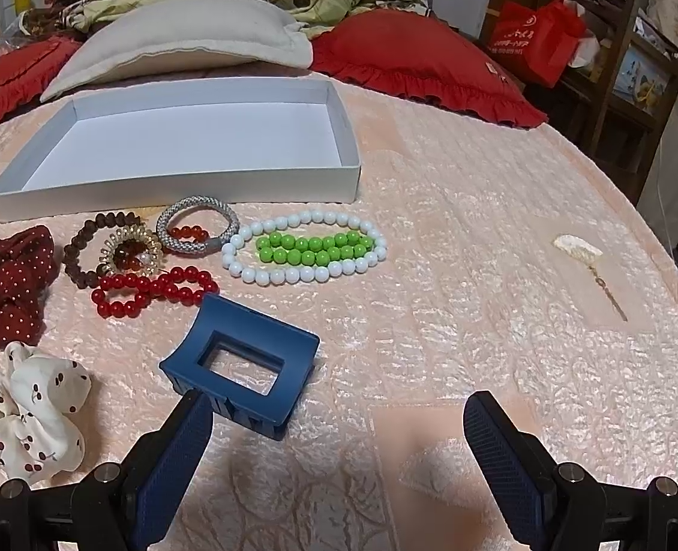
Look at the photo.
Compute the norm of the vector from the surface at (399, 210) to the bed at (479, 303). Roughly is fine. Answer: 10 centimetres.
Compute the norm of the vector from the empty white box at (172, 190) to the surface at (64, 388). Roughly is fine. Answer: 17 centimetres.
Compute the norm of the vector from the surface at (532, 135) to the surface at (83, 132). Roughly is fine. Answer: 62 centimetres.
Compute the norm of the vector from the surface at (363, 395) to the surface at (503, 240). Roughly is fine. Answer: 19 centimetres.
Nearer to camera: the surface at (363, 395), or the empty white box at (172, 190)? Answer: The surface at (363, 395).
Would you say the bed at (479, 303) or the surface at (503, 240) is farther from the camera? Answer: The surface at (503, 240).
